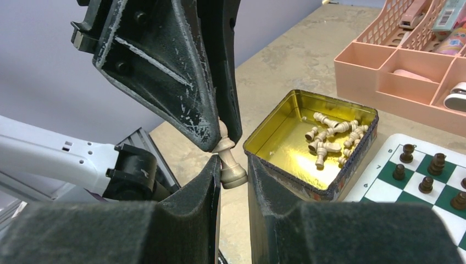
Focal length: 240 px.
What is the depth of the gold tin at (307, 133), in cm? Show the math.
Physical size: about 18.3 cm
Endpoints: (273, 110), (356, 166)
Size in the image = sqrt((356 - 273)^2 + (166 - 110)^2) = 100 px
Distance from the camera = focal length * physical size / size in the image = 240 * 18.3 / 100 = 43.9 cm
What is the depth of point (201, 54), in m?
0.123
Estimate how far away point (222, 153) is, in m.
0.135
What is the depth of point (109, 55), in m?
0.133
